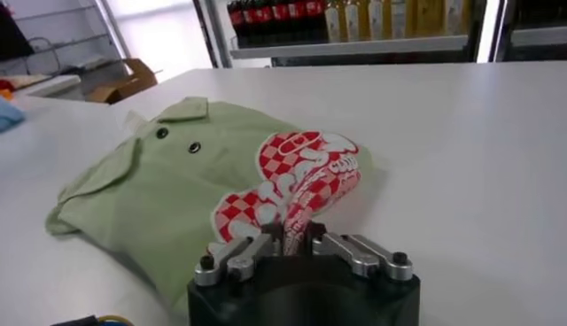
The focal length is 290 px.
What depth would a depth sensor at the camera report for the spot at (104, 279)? about 22.3 centimetres
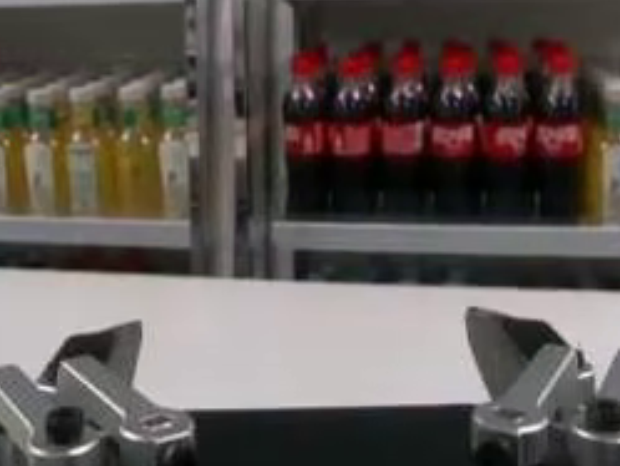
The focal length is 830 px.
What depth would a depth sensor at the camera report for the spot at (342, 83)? about 117.3 centimetres
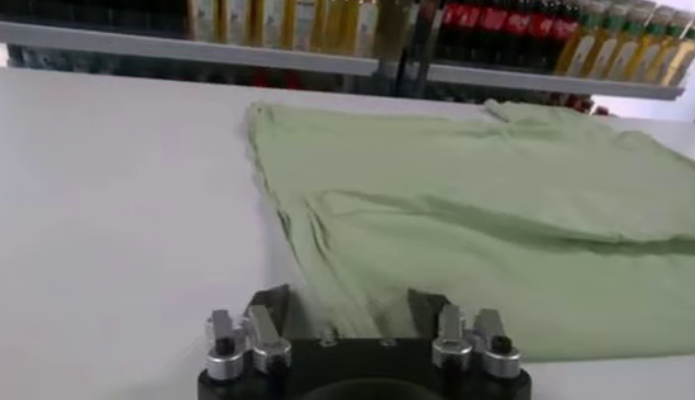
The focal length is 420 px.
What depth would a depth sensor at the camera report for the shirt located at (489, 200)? about 36.7 centimetres
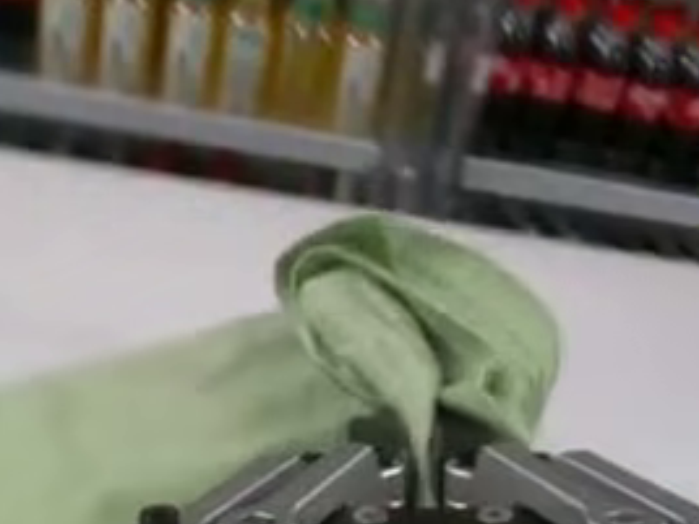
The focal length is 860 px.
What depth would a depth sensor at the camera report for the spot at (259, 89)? about 107.5 centimetres
